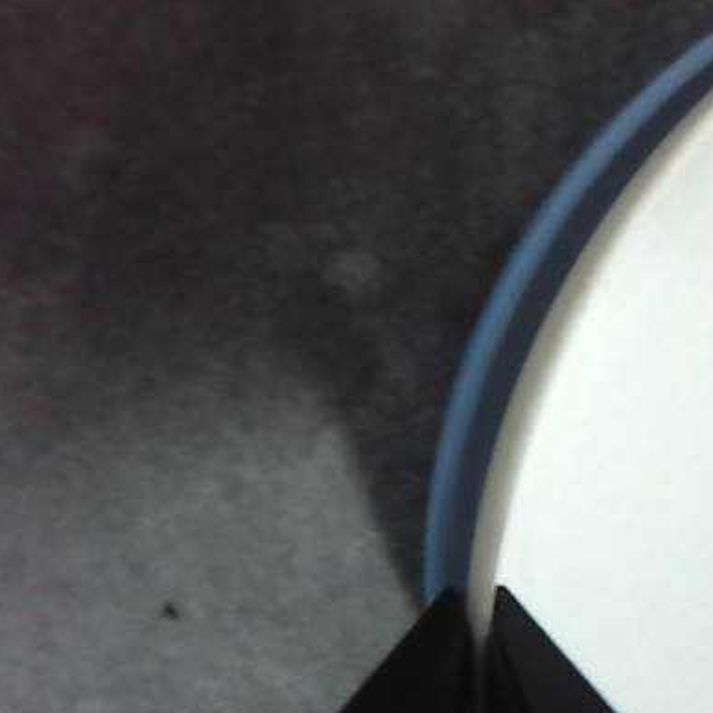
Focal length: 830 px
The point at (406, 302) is 0.000m above the tabletop.
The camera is 0.140m above the tabletop.
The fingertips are 0.045m off the tabletop.
